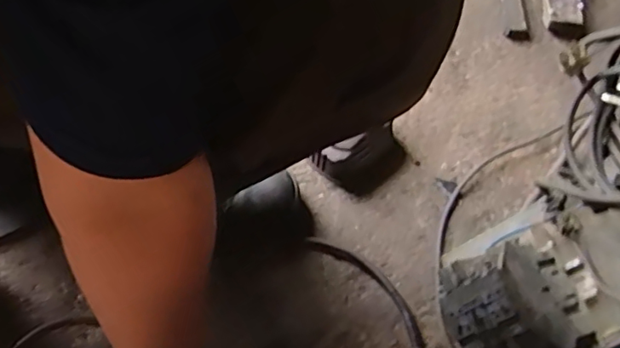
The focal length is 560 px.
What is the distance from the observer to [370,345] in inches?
24.65

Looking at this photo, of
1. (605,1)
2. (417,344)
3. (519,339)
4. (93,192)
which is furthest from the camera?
(605,1)

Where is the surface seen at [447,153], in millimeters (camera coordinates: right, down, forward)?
(175, -25, 738)

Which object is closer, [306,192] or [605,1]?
[306,192]

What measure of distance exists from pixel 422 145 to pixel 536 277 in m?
0.27

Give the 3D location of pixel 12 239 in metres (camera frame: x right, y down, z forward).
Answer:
(-0.366, 0.081, 0.656)

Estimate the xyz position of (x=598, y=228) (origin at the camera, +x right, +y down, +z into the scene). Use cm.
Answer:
(33.1, 6.5, 67.4)

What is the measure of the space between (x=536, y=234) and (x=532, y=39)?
1.198ft

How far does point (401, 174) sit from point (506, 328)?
277 millimetres

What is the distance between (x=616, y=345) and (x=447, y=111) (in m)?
0.35

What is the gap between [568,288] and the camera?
1.748 feet

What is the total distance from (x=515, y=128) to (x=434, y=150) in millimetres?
109

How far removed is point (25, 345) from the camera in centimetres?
58.6

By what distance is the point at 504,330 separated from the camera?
1.593 feet

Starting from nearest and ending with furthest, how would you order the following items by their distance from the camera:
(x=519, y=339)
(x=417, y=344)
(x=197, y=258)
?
(x=197, y=258)
(x=519, y=339)
(x=417, y=344)

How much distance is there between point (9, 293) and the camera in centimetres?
62.5

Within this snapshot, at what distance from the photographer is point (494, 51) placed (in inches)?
32.44

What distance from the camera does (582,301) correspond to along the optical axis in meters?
0.54

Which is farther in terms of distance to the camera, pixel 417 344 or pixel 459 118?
pixel 459 118

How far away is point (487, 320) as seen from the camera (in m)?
0.49

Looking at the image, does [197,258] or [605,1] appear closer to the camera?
[197,258]

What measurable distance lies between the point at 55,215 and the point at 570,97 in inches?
27.12

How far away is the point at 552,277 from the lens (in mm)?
532
